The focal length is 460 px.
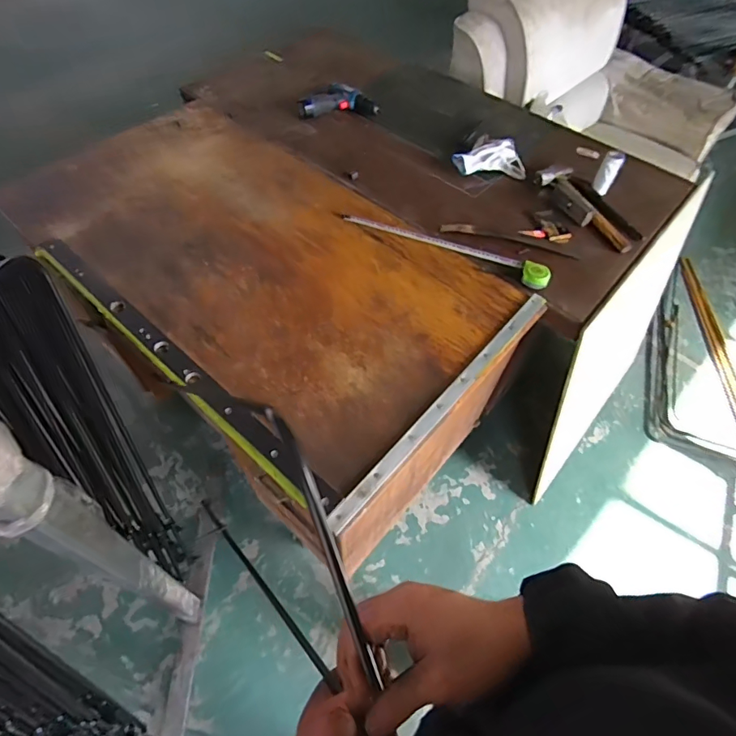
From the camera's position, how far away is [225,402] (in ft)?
2.689

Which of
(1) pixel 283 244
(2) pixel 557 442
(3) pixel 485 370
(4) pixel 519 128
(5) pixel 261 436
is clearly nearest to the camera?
(5) pixel 261 436

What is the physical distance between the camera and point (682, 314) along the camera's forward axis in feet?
6.381

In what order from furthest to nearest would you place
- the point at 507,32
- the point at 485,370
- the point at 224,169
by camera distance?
the point at 507,32 → the point at 224,169 → the point at 485,370

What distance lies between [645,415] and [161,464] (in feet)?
5.587

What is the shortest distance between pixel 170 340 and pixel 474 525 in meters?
1.071

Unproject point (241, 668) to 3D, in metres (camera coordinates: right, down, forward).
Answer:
(-0.339, 0.803, 1.229)

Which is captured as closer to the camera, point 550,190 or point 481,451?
point 550,190

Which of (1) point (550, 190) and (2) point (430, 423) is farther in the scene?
(1) point (550, 190)

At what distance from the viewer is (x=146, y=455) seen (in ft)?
4.942

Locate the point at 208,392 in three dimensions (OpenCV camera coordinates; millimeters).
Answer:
(-289, 45, 833)

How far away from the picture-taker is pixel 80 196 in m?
1.096

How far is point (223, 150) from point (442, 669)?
1267mm

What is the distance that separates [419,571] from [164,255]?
3.658 ft

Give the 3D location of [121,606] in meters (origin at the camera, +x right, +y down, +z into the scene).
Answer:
(-0.715, 0.692, 1.332)

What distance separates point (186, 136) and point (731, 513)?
202.5cm

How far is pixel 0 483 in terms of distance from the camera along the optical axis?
39.6 cm

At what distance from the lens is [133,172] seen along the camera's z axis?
115.5cm

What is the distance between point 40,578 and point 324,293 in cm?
119.4

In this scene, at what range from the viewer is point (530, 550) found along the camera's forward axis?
4.691 feet

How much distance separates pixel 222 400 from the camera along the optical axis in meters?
0.824

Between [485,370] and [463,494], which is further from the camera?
[463,494]

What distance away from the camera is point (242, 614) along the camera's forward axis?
4.249 feet
